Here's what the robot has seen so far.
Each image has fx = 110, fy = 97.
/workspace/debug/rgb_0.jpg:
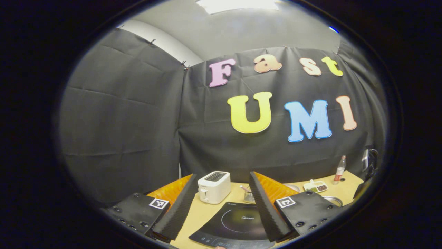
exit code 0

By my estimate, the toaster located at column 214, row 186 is 460 mm from the camera.
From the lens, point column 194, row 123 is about 952 mm away.
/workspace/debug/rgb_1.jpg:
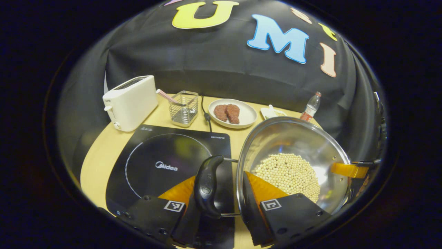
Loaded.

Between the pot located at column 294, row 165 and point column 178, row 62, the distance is 618 mm.
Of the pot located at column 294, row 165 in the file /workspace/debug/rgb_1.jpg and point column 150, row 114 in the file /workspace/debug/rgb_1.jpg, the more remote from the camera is point column 150, row 114 in the file /workspace/debug/rgb_1.jpg.
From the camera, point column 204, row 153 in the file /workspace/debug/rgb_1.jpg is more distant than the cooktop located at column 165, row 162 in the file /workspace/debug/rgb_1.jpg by 33 mm.
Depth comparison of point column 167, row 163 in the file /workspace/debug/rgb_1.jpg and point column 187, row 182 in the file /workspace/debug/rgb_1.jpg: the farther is point column 167, row 163 in the file /workspace/debug/rgb_1.jpg.
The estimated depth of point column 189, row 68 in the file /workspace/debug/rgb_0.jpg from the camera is 1248 mm.
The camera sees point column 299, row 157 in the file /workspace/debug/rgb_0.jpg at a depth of 590 mm.
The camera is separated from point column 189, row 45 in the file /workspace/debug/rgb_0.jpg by 2038 mm.
